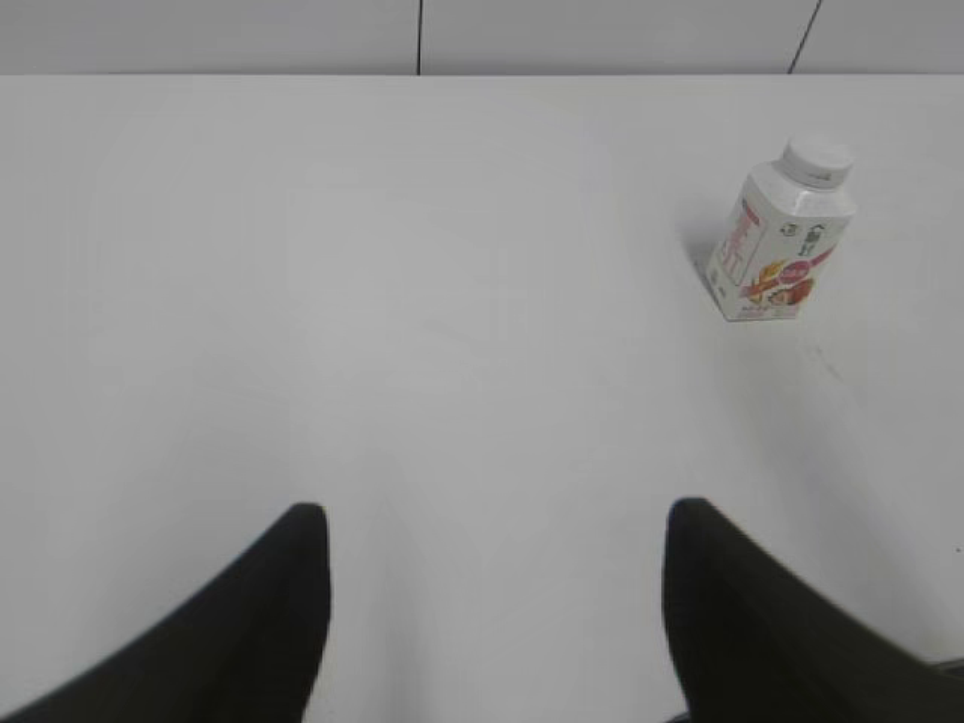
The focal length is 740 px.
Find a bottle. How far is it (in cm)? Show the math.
Location: (776, 250)
Endpoints: (738, 320), (828, 139)
Size in pixels = √((828 - 738)² + (320 - 139)²) = 202 px
Physical size ≈ 12.3 cm
Depth = focal length × physical size / size in pixels = 740 × 12.3 / 202 = 45.1 cm
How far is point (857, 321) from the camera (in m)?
0.506
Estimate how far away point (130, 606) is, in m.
0.337
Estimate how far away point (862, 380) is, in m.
0.469
